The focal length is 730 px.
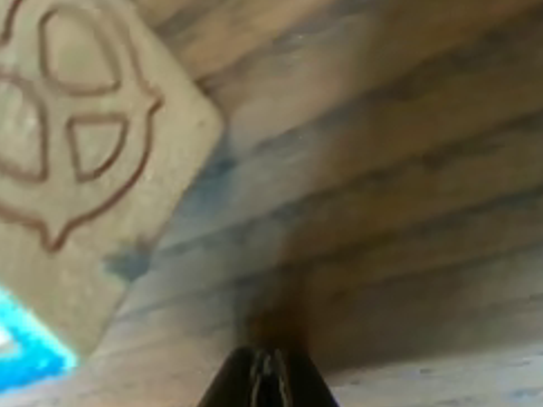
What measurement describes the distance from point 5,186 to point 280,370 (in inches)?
1.86

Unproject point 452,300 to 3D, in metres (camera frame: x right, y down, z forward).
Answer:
(0.020, 0.011, 0.082)

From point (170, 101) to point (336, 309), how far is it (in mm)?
35

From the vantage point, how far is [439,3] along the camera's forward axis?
5.9cm

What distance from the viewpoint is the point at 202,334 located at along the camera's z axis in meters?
0.101

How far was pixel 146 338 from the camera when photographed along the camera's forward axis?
106 mm

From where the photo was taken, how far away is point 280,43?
6.6 cm

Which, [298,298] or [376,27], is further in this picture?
[298,298]

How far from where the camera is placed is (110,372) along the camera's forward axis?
0.116m

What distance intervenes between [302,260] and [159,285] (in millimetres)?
22

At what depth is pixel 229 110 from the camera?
7.3cm

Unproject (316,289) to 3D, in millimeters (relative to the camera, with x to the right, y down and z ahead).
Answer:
(5, 10, 87)

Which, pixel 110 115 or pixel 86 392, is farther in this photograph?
pixel 86 392

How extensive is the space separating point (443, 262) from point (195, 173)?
29 mm

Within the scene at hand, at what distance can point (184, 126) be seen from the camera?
6.8 centimetres

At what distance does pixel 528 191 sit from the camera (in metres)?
0.068

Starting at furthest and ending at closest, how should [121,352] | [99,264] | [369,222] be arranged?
[121,352] → [369,222] → [99,264]

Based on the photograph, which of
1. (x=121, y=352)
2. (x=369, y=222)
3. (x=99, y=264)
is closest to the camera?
(x=99, y=264)

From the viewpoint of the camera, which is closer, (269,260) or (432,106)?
(432,106)

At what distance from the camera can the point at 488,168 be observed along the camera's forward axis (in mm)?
68

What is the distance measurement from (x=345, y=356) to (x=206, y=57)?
0.146 ft

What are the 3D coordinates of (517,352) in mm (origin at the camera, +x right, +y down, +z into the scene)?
(28, 17, 84)
